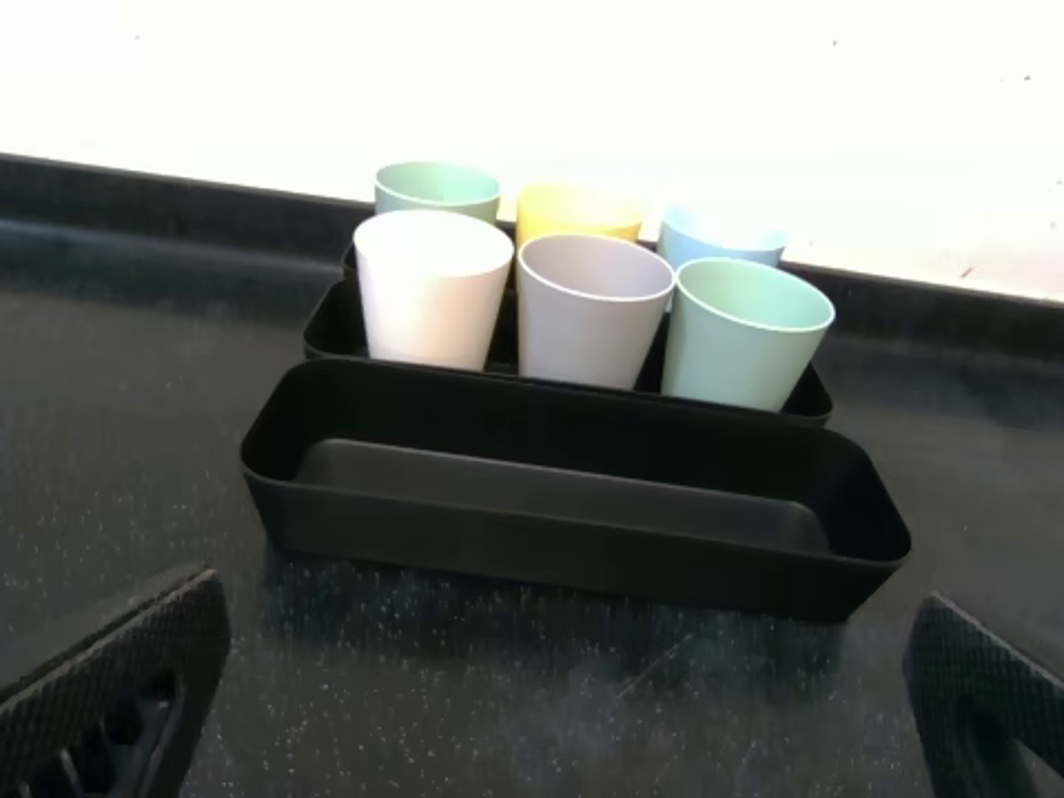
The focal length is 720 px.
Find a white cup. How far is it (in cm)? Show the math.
Pixel: (420, 240)
Edge pixels: (358, 278), (499, 295)
Apparent size = √((499 - 358)² + (295 - 278)²) = 142 px
Physical size ≈ 6.6 cm
Distance = focal length × physical size / apparent size = 720 × 6.6 / 142 = 33.5 cm
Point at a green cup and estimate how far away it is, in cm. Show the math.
Pixel: (734, 353)
Edge pixels: (669, 322), (816, 345)
Apparent size = √((816 - 669)² + (345 - 322)²) = 149 px
Physical size ≈ 6.7 cm
Distance = focal length × physical size / apparent size = 720 × 6.7 / 149 = 32.4 cm
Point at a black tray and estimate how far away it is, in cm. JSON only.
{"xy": [440, 468], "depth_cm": 33.9}
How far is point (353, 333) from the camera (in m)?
0.390
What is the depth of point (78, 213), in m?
0.496
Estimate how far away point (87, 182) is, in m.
0.484
